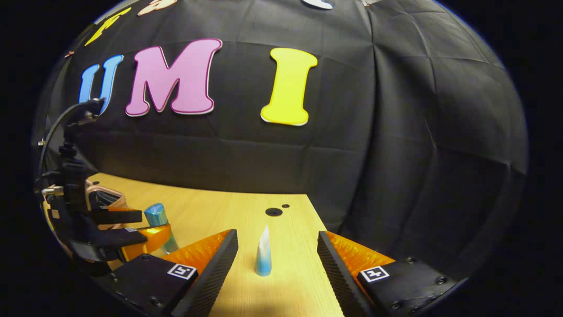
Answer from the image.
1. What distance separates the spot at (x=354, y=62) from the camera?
21.1 inches
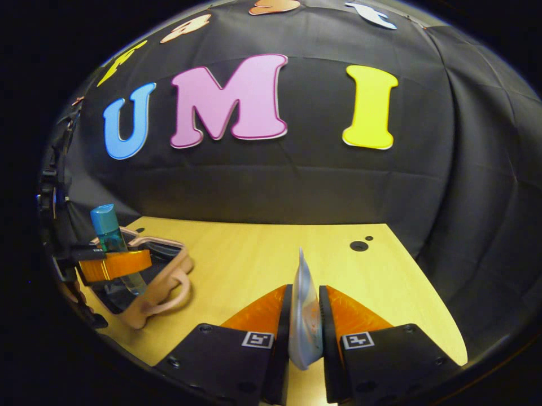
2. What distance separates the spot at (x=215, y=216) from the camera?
25.8 inches
